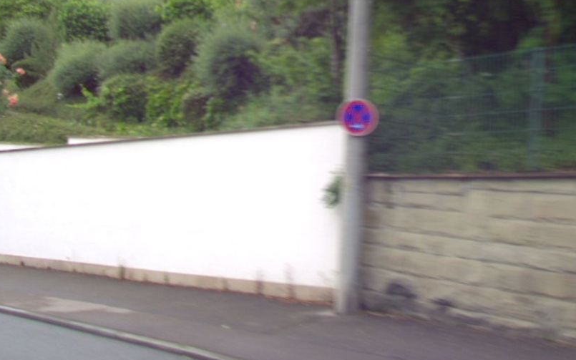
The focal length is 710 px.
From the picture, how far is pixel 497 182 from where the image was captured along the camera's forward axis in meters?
7.52

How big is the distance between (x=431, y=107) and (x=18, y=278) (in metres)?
7.64

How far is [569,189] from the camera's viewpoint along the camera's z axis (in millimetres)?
7008

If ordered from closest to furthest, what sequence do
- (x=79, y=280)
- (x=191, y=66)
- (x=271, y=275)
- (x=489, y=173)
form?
(x=489, y=173), (x=271, y=275), (x=79, y=280), (x=191, y=66)

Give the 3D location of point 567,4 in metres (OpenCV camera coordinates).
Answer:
(3.52, -2.14, 8.87)

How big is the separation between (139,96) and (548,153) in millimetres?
12849

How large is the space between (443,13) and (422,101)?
1284mm

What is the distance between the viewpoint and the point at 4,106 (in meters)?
21.2

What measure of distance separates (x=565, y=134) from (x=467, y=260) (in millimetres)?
1768

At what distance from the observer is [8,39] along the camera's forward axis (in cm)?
2930

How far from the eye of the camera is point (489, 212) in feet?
24.9

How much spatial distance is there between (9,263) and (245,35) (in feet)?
21.7

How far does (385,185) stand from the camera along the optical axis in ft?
27.7

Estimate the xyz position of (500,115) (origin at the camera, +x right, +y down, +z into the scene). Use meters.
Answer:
(2.66, -0.78, 8.83)

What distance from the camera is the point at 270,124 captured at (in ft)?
36.5

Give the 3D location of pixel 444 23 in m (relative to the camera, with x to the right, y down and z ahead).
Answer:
(1.92, -1.85, 8.63)

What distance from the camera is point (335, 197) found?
893 cm

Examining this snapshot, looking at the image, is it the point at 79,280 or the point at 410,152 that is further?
the point at 79,280

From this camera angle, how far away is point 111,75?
784 inches

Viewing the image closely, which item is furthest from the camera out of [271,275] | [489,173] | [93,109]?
[93,109]

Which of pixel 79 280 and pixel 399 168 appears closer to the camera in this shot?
pixel 399 168

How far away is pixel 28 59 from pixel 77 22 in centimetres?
304

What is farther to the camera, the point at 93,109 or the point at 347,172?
the point at 93,109
